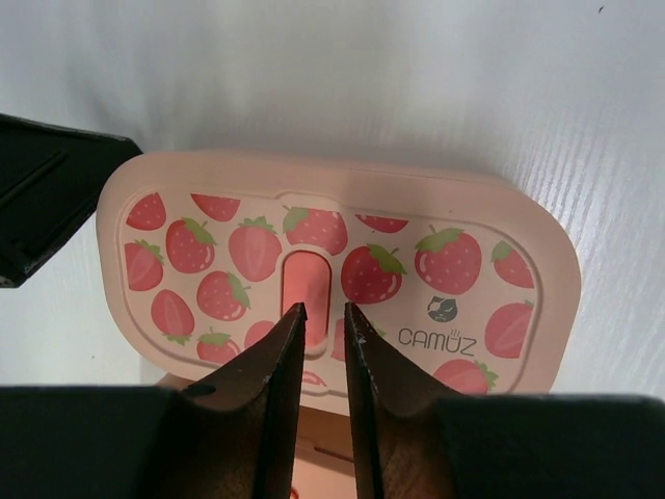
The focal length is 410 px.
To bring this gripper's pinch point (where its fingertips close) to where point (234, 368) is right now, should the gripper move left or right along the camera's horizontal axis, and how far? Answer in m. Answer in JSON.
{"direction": "left", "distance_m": 0.017}

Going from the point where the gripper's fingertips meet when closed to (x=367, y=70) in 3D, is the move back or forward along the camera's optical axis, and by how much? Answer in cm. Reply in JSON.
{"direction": "forward", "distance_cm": 2.2}

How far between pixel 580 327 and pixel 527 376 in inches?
2.25

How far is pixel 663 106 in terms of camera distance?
15.0cm

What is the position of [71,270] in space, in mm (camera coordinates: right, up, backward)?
(-161, -11, -249)

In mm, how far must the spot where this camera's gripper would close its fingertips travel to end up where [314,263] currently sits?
17

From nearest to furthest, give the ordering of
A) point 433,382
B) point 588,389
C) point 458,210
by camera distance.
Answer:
point 433,382
point 458,210
point 588,389

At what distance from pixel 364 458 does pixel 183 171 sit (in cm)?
11.6

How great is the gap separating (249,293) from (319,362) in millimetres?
40

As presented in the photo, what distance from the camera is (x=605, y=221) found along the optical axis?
0.549 ft

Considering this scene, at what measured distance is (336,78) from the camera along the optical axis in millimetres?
176

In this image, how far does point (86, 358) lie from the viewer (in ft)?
0.890

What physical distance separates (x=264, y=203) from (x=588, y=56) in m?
0.133

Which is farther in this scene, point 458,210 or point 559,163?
point 559,163

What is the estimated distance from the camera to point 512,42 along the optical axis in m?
0.155

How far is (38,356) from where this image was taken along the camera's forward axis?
28.3cm

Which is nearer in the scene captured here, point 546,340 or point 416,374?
point 416,374

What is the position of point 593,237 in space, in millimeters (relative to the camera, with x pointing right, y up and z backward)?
(110, 7, -170)

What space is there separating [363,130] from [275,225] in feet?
0.208

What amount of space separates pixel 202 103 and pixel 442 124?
113mm

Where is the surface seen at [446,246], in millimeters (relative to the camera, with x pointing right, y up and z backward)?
(39, 2, -138)

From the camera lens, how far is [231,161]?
0.143m

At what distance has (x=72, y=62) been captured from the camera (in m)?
0.204

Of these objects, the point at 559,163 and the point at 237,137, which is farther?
the point at 237,137

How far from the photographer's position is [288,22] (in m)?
0.173

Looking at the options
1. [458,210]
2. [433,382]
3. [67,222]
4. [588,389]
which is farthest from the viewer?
[588,389]

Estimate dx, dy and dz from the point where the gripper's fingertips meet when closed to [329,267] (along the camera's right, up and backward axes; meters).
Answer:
(0.003, 0.015, -0.002)
